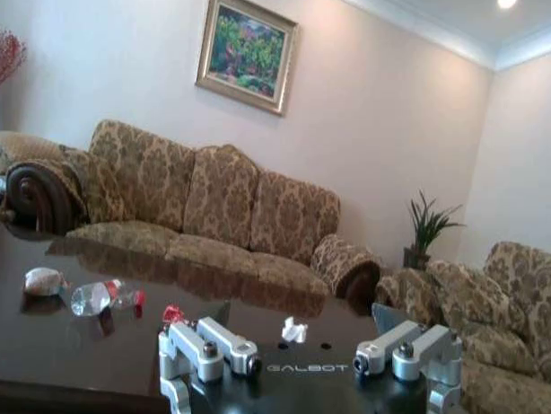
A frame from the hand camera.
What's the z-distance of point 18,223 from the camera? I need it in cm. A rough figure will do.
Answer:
163
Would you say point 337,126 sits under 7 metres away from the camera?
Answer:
Yep.
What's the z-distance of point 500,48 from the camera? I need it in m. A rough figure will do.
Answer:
2.97
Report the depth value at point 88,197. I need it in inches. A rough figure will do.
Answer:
69
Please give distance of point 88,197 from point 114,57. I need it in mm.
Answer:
1134
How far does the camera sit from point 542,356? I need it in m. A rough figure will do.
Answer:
1.44
